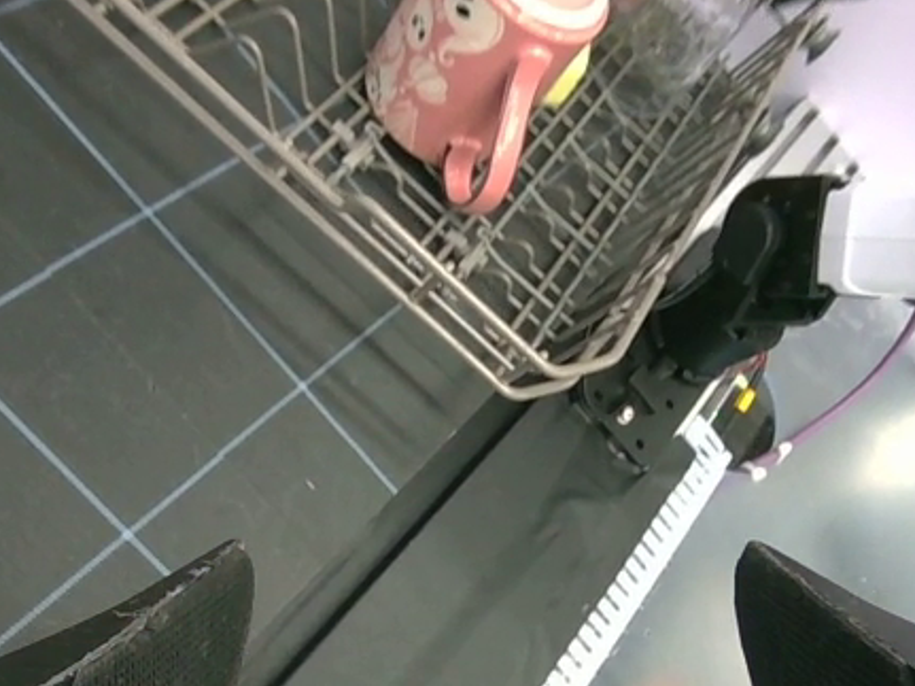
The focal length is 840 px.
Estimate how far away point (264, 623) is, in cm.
37.6
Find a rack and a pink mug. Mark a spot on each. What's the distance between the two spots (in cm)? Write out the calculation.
Rack: pixel (540, 287), depth ~ 49.1 cm
Pink mug: pixel (493, 22), depth ~ 37.8 cm
Gap across the image ~ 10.1 cm
Depth gap = 49.1 - 37.8 = 11.3 cm
Straight-line distance = sqrt(gap across the image**2 + depth gap**2) = sqrt(10.1**2 + 11.3**2) = 15.2 cm
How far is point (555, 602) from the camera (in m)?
0.46
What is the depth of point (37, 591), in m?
0.33
